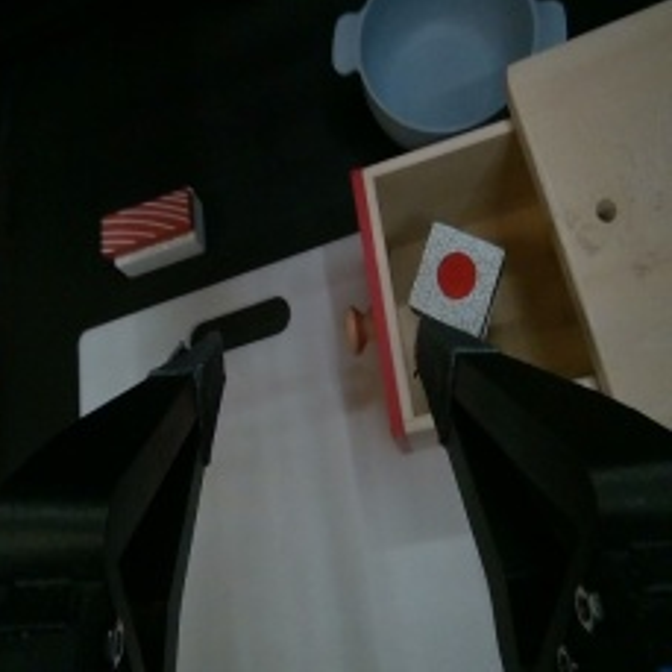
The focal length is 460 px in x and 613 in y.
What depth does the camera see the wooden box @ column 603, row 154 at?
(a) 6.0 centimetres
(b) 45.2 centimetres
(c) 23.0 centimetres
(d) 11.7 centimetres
c
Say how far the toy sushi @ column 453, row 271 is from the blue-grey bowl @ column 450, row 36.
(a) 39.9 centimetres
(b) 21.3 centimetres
b
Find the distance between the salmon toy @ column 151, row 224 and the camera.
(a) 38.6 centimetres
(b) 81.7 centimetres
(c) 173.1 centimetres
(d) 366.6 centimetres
a
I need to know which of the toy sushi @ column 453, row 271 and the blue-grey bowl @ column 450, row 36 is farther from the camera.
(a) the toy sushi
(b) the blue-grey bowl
b
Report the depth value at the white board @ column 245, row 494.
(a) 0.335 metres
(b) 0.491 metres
a
